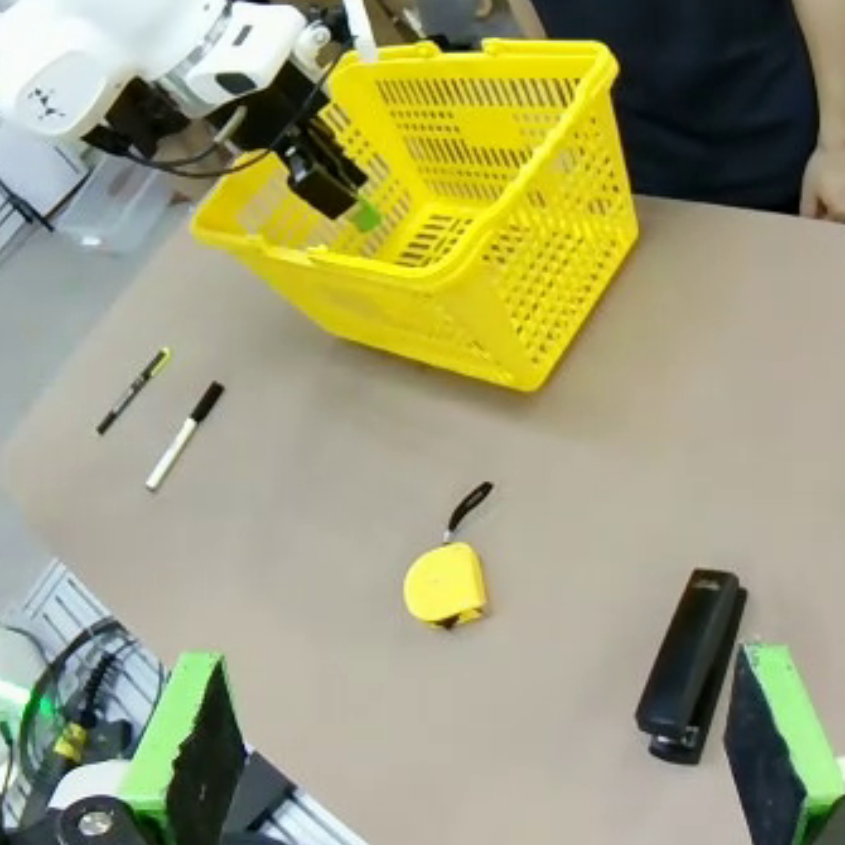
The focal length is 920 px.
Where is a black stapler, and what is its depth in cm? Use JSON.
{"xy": [697, 652], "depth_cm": 51.4}
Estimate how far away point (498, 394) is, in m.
0.775
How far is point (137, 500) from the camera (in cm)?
91.9
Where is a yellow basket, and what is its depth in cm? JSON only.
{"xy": [488, 152], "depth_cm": 85.3}
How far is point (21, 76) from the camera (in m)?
0.558
